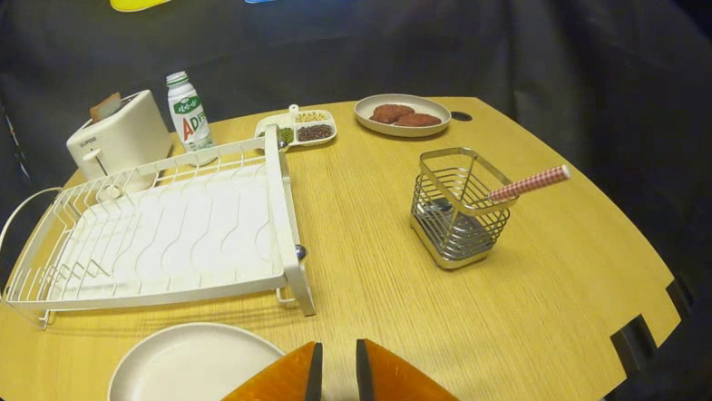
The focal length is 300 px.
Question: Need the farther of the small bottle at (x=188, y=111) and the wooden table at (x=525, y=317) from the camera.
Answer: The small bottle

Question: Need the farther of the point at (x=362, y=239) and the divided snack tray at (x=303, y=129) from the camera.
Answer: The divided snack tray at (x=303, y=129)

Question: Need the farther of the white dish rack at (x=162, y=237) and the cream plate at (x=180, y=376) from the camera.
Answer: The white dish rack

